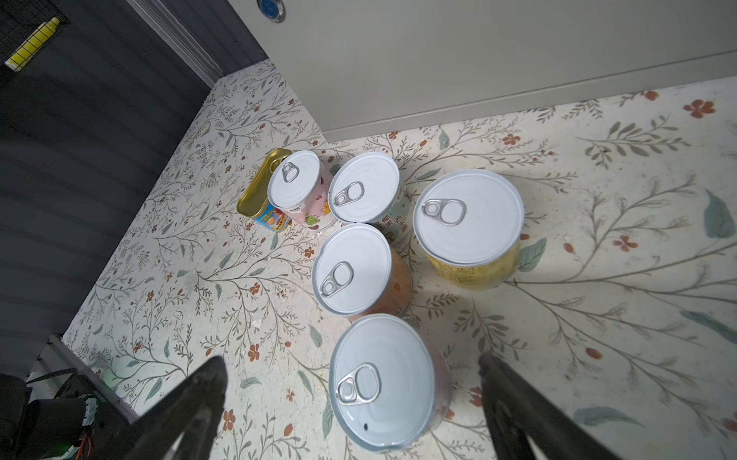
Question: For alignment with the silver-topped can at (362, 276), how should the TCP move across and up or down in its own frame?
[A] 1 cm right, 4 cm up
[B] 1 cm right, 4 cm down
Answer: [B]

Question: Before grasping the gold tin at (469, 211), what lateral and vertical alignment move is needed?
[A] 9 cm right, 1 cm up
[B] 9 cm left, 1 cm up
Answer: [A]

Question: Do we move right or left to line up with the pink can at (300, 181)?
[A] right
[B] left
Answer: [B]

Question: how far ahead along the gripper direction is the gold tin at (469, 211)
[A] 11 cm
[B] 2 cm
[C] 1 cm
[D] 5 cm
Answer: [A]

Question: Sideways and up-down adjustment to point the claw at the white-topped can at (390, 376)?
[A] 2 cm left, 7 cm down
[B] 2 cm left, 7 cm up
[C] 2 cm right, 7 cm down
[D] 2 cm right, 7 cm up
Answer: [C]

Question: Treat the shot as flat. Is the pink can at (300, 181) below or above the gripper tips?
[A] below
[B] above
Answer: [B]

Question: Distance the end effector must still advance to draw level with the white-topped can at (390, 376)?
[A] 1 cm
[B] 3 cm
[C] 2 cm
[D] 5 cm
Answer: [D]

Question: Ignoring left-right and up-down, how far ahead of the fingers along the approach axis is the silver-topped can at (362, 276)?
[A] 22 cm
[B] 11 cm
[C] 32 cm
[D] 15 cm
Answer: [B]

